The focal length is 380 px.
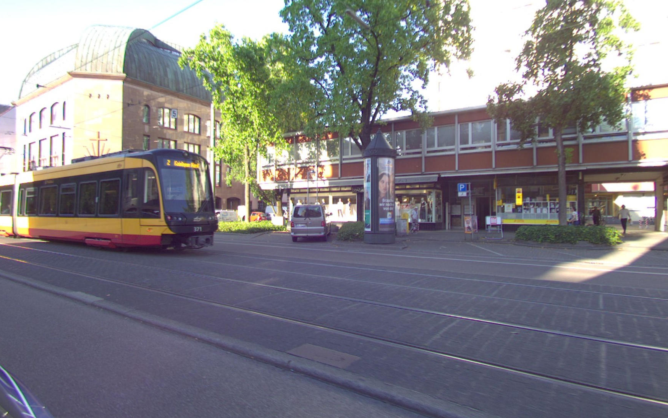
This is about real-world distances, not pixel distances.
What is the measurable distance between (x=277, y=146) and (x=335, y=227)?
7730 mm

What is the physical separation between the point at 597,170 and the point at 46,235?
95.1 feet

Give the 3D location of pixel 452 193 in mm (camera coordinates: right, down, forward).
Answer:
(9965, -1259, 32382)

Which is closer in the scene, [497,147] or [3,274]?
[3,274]

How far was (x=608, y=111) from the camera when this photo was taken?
18.0m

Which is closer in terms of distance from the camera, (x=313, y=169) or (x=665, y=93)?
(x=665, y=93)

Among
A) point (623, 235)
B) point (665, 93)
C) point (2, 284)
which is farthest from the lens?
point (665, 93)

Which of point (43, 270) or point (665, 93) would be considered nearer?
point (43, 270)

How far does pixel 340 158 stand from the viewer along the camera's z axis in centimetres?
3009

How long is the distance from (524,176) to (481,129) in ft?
13.5

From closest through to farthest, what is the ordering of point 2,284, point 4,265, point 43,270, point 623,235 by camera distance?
1. point 2,284
2. point 43,270
3. point 4,265
4. point 623,235

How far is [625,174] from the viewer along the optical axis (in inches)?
956

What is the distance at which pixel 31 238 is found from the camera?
58.4 ft

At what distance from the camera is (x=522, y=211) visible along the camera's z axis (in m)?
25.2

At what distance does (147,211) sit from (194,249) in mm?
1825

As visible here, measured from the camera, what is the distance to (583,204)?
23.4 metres

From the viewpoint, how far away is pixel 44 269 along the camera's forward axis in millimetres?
9172

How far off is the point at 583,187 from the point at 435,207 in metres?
8.99

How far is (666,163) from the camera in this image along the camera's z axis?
20.1 metres

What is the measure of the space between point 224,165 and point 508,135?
73.9 feet

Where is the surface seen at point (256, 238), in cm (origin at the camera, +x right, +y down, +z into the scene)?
(-479, 177, 2328)

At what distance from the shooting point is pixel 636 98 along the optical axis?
2058cm

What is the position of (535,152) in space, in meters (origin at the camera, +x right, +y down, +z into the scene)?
(11.92, -3.29, 22.94)
